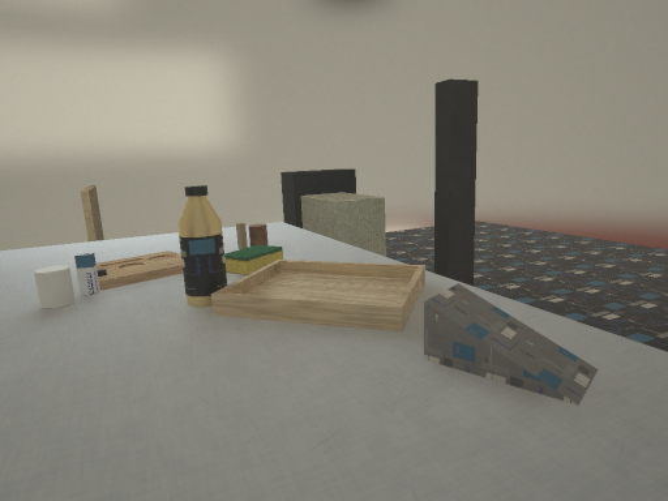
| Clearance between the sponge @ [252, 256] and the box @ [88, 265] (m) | 0.199 m |
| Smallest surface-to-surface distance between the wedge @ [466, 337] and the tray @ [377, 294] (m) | 0.054 m |
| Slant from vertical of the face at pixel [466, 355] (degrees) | 0 degrees |
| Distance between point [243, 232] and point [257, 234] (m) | 0.032 m |
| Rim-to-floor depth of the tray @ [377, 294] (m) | 0.020 m |
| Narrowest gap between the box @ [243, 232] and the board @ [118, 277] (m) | 0.140 m |
